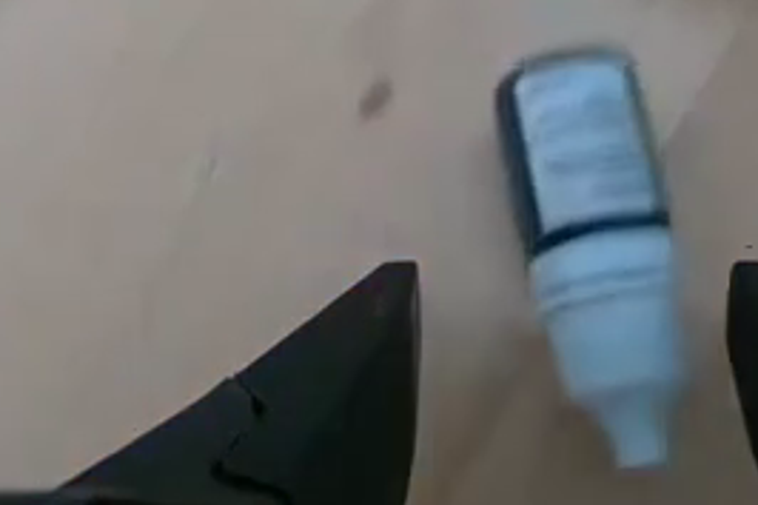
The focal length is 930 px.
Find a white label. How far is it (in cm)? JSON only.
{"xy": [577, 106], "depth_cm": 11.4}
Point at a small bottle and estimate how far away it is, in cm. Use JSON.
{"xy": [588, 198], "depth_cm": 11.0}
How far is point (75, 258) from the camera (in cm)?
12.5
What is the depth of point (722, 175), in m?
0.13
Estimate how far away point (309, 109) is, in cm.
13.2
